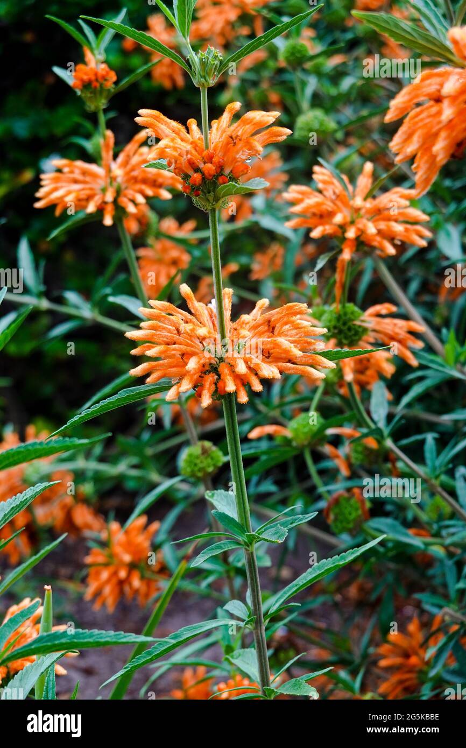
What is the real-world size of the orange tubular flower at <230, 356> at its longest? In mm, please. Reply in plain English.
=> 100 millimeters or so.
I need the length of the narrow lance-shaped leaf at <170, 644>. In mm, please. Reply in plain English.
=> Roughly 74 millimeters at its longest.
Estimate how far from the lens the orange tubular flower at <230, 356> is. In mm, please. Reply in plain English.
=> It's 531 millimeters away.
